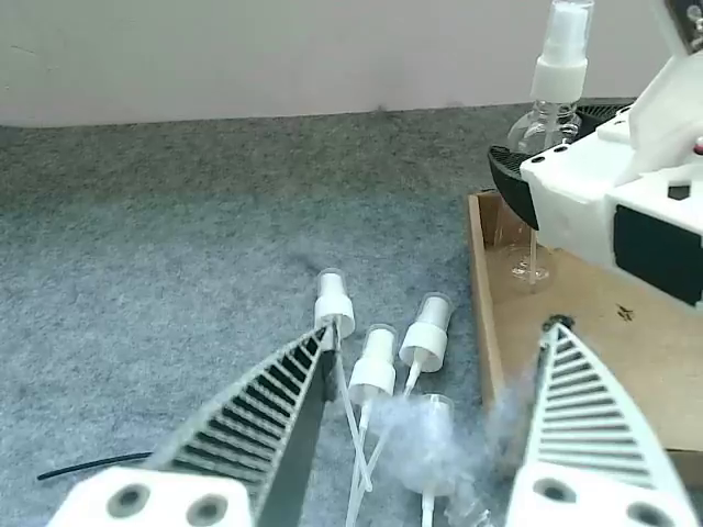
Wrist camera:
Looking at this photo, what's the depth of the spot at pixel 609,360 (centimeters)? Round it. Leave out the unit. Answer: 26
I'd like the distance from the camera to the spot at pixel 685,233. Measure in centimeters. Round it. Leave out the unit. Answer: 14
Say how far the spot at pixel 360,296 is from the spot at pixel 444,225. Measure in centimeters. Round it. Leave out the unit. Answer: 8
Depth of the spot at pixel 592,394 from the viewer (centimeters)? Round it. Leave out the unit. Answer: 9
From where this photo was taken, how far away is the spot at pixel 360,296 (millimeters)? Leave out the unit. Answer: 303
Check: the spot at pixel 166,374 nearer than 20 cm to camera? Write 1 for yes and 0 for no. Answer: 0
